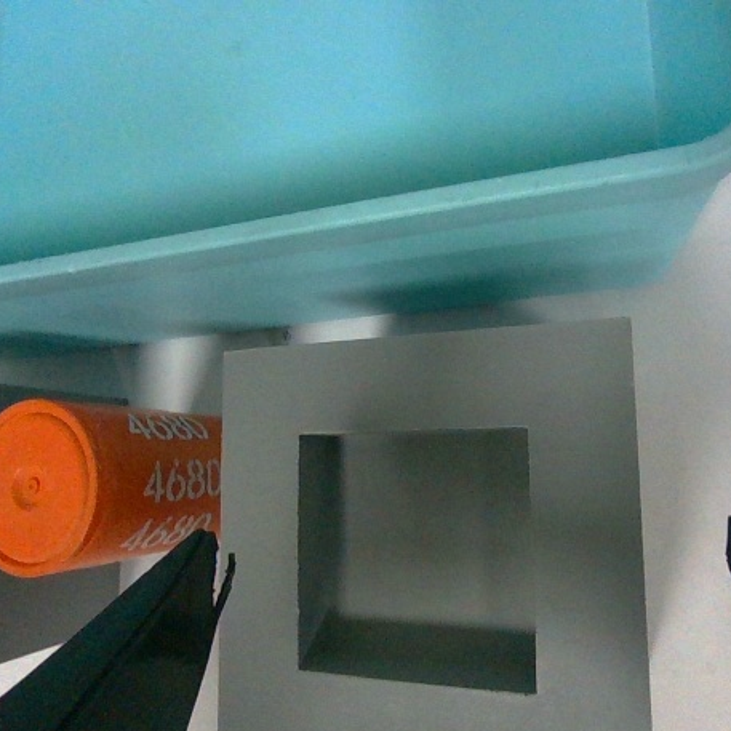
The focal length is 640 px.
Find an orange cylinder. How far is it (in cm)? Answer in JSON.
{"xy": [74, 483], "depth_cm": 16.4}
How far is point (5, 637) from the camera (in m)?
0.204
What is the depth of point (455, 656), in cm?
13.6
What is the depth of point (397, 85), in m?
0.231
